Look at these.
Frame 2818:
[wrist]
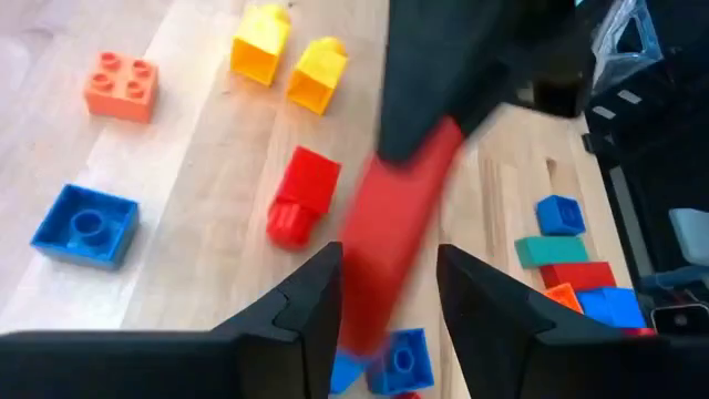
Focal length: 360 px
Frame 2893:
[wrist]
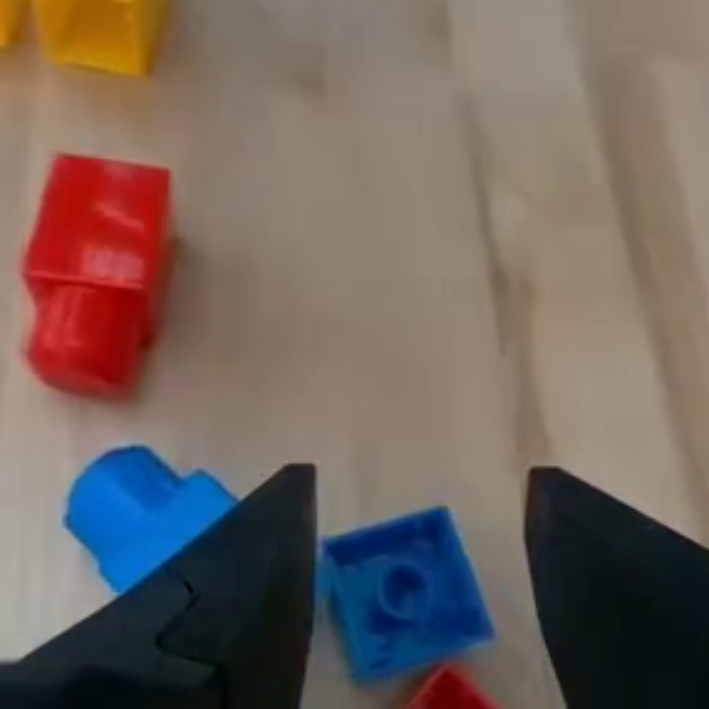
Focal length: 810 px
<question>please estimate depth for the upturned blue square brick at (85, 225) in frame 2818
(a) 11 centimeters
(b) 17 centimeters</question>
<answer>(b) 17 centimeters</answer>
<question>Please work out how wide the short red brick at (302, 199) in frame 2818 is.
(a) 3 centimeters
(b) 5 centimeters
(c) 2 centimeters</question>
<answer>(a) 3 centimeters</answer>
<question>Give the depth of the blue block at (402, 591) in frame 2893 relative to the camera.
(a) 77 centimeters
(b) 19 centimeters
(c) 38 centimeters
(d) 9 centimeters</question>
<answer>(b) 19 centimeters</answer>
